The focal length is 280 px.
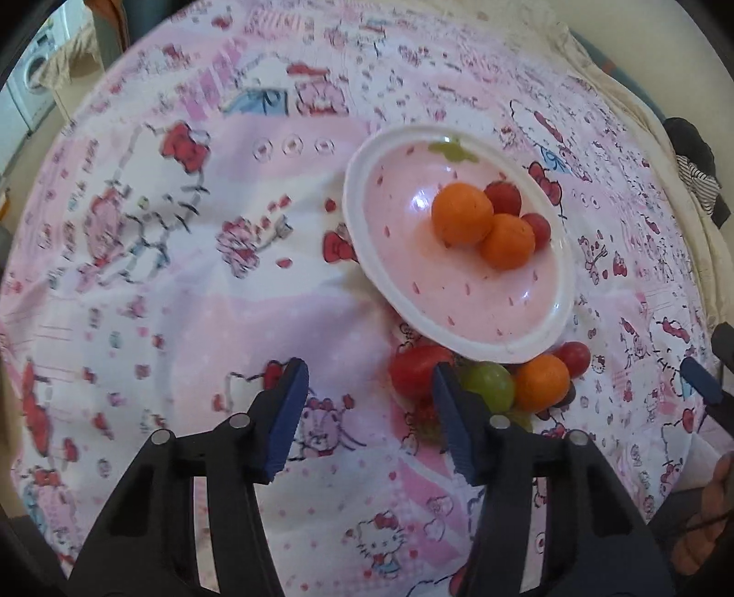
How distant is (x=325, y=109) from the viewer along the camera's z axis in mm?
186

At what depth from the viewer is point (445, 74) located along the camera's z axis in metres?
0.284

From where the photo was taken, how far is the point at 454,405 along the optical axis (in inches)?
3.38

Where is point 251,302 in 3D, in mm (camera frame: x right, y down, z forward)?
(-59, 4, 133)

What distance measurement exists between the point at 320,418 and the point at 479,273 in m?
0.147

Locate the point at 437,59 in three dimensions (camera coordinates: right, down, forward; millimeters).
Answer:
(100, -340, 295)

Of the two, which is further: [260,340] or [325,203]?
[325,203]

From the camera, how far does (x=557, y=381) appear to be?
0.141 meters

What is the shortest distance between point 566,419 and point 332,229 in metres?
0.216

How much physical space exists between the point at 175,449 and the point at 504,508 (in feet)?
0.293

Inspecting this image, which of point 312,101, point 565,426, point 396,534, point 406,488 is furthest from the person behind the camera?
point 312,101

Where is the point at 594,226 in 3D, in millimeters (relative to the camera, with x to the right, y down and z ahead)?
(254, -77, 237)

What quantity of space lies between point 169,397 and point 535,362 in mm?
209

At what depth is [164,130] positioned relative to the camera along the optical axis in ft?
0.457

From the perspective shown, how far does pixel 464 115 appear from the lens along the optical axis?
9.52 inches

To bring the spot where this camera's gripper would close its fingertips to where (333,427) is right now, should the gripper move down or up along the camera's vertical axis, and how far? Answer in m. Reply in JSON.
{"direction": "down", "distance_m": 0.033}

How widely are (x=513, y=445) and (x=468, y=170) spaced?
229 millimetres

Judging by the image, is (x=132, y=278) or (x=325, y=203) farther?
(x=325, y=203)

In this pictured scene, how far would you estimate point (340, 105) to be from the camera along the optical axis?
19.1 centimetres

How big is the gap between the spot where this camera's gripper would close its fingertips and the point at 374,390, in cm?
2.3

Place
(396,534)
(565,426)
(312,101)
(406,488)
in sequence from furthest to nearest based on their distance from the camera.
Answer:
1. (312,101)
2. (565,426)
3. (406,488)
4. (396,534)

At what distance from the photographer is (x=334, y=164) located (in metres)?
0.180

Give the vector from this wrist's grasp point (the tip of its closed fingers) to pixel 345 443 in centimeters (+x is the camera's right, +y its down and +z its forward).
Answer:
(-1.2, 4.2, 0.0)

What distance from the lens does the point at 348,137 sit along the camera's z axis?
188 mm

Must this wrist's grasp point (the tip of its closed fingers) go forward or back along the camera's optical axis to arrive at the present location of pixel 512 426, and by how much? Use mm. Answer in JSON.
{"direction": "back", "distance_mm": 59}

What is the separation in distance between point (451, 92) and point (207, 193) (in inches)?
11.47

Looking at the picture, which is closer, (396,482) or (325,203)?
(396,482)
